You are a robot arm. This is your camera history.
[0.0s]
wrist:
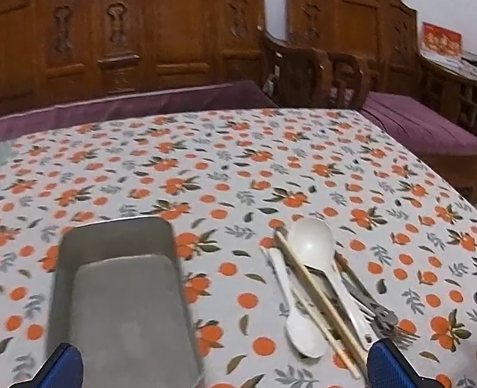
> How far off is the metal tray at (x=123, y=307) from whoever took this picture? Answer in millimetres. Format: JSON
{"result_mm": 323}
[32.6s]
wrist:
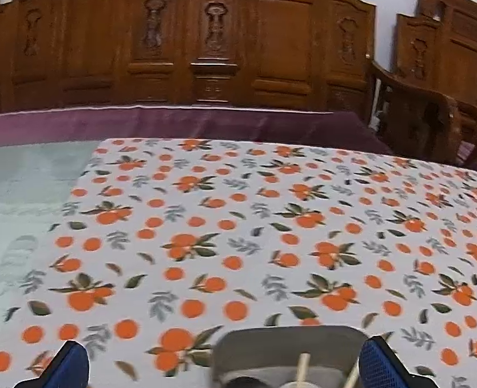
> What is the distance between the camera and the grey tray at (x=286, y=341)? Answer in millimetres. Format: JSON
{"result_mm": 233}
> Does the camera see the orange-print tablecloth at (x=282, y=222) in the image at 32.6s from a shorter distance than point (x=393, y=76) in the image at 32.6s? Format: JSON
{"result": true}
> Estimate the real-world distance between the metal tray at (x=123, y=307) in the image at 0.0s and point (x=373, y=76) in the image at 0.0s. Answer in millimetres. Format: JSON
{"result_mm": 1565}
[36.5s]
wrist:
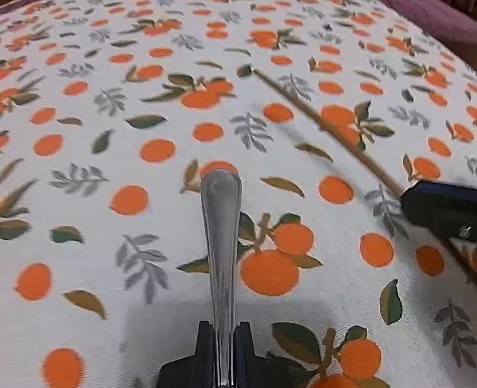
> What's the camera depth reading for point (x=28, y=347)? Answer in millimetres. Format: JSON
{"result_mm": 128}
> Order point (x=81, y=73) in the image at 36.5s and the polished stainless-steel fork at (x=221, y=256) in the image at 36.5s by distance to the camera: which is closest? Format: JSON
{"result": "polished stainless-steel fork at (x=221, y=256) in the image at 36.5s"}
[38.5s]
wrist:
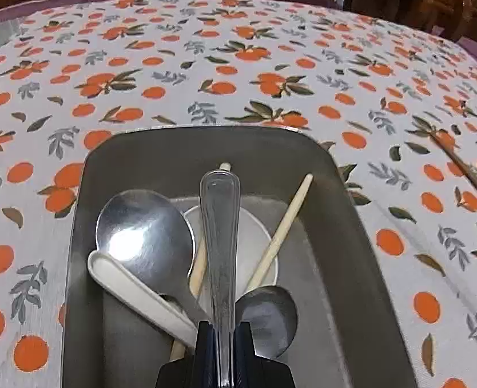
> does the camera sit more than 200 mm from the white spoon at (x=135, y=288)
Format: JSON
{"result": false}
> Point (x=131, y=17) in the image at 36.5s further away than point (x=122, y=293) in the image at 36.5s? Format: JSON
{"result": true}
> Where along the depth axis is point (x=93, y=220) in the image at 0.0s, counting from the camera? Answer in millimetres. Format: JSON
{"result_mm": 444}
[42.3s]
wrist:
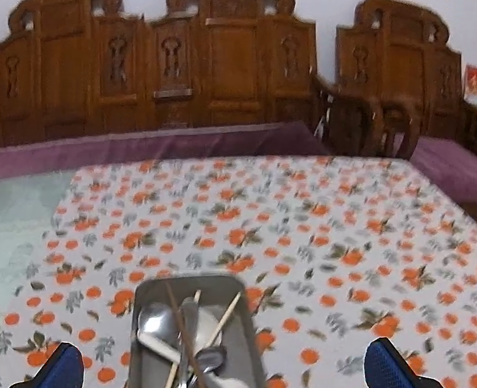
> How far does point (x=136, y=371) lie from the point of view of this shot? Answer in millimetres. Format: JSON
{"result_mm": 289}
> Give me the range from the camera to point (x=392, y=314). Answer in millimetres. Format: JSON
{"result_mm": 406}
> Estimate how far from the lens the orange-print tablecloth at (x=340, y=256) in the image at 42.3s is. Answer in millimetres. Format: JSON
{"result_mm": 509}
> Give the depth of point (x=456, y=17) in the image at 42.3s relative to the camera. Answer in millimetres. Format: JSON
{"result_mm": 1379}
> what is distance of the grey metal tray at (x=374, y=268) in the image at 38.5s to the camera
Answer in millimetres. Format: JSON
{"result_mm": 135}
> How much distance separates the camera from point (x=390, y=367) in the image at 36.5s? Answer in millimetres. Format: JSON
{"result_mm": 133}
